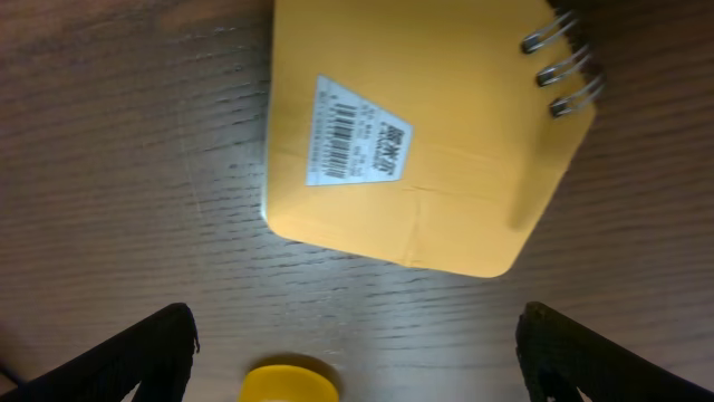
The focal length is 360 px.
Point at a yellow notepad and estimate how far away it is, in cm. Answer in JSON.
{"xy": [422, 149], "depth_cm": 9.4}
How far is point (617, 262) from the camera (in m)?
0.13
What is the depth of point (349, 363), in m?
0.18
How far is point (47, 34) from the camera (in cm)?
10.3
